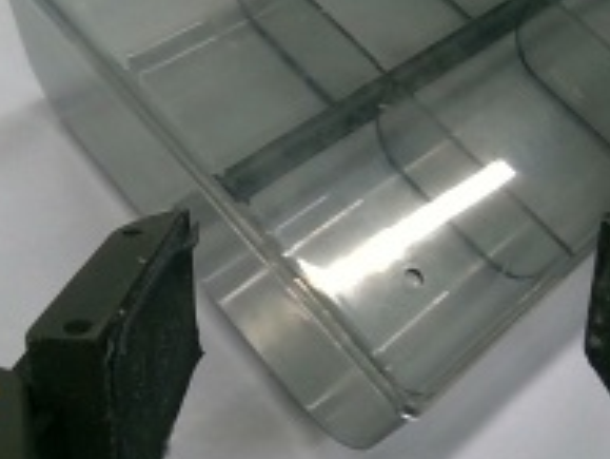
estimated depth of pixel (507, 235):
16.0 centimeters
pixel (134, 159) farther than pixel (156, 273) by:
5.5 centimeters
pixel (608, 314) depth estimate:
9.5 centimeters
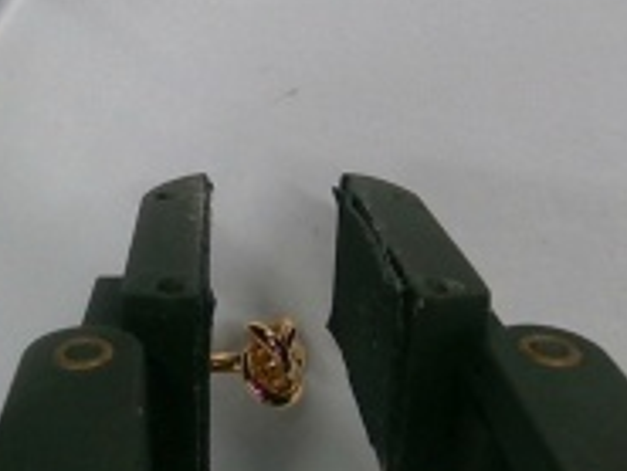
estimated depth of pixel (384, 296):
7.7 centimeters
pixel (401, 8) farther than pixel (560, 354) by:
5.1 centimeters
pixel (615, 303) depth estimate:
11.7 centimeters
